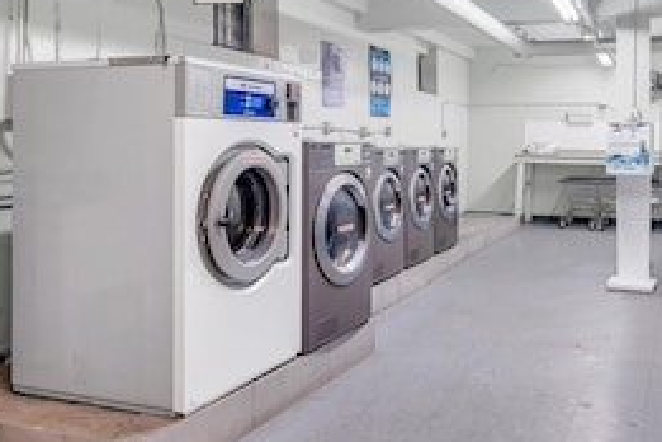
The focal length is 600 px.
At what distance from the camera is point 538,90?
337 inches

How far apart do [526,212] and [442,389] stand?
20.3ft

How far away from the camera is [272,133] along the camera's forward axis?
2.88 m

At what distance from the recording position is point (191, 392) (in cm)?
258

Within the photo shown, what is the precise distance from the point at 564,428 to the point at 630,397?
481mm

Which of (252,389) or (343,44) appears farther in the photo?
(343,44)

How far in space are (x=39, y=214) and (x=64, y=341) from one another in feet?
1.73

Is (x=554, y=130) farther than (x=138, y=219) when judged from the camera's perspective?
Yes

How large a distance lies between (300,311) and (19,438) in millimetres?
1138

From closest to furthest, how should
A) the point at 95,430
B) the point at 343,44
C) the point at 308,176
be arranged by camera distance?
the point at 95,430, the point at 308,176, the point at 343,44

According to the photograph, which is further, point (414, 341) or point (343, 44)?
point (343, 44)

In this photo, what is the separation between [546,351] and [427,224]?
2070 millimetres

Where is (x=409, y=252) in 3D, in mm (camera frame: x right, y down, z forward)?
(720, 242, 5124)

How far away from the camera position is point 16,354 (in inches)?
116

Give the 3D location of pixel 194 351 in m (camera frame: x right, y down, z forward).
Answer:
(-0.47, 0.47, 2.57)

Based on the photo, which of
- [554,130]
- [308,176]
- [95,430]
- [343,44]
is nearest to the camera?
[95,430]

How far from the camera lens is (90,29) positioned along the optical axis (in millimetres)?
3619

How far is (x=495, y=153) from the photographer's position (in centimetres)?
901

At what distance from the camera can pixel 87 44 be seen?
143 inches

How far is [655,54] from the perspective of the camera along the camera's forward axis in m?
7.46

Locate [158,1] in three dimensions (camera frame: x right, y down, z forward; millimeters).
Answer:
(-1015, -1398, 3934)

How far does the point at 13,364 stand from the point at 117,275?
0.67 metres

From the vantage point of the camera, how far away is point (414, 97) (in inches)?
293
